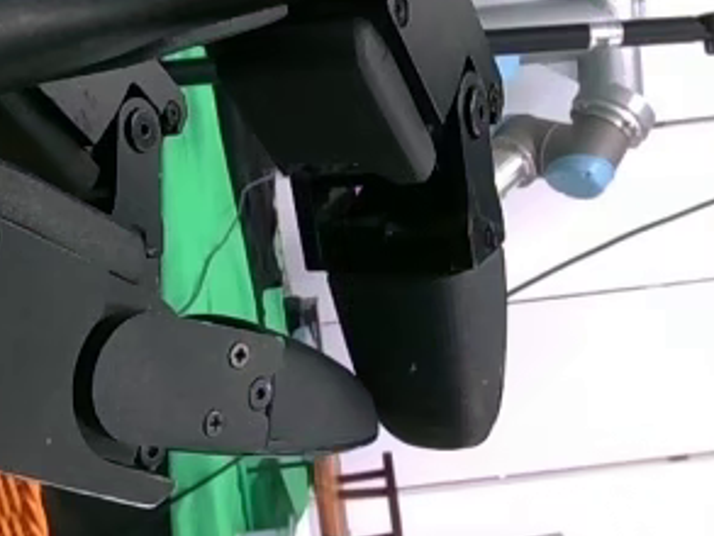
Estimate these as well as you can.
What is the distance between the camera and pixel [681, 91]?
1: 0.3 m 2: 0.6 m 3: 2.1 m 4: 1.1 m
3
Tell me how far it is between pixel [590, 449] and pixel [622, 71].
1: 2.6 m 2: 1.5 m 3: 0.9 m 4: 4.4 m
3
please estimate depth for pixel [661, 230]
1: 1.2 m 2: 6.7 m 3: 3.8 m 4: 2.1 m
4
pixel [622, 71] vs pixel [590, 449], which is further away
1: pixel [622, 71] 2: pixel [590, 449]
2
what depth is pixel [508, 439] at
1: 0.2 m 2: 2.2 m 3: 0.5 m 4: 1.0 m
2
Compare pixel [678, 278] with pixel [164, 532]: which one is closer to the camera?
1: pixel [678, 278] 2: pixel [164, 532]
2
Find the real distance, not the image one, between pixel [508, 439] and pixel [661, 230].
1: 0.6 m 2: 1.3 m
1
